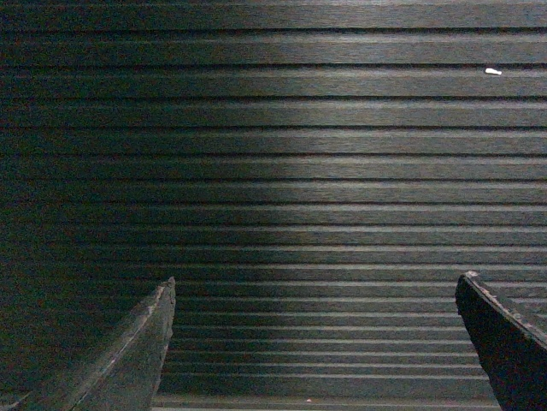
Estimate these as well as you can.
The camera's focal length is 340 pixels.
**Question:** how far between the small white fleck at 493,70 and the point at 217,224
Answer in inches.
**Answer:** About 10 inches.

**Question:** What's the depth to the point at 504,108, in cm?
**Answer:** About 26 centimeters.

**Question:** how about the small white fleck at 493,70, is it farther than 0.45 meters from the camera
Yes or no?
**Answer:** No.

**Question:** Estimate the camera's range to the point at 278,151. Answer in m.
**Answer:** About 0.28 meters.

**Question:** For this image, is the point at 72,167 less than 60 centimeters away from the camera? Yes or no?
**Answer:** Yes.

